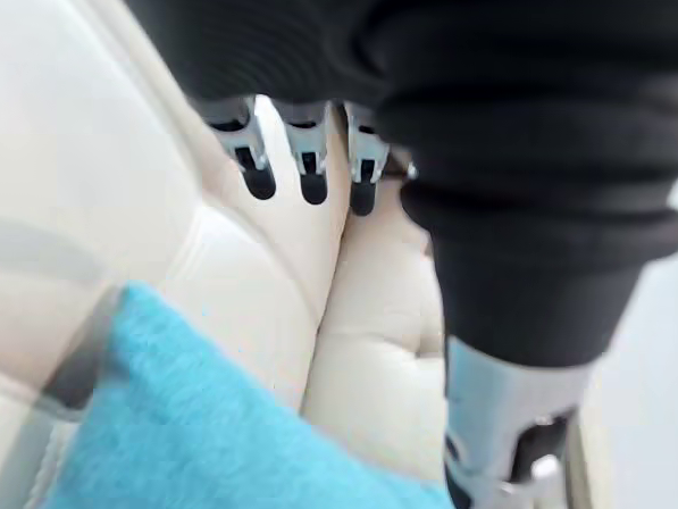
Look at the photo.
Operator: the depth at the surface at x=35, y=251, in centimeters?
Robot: 16.9 centimetres.
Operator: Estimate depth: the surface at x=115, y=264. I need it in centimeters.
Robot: 20.3 centimetres.
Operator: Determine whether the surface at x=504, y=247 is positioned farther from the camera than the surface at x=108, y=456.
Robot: No.
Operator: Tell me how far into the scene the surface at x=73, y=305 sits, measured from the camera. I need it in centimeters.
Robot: 18.0 centimetres.
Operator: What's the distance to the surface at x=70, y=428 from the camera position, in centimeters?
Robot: 17.1 centimetres.
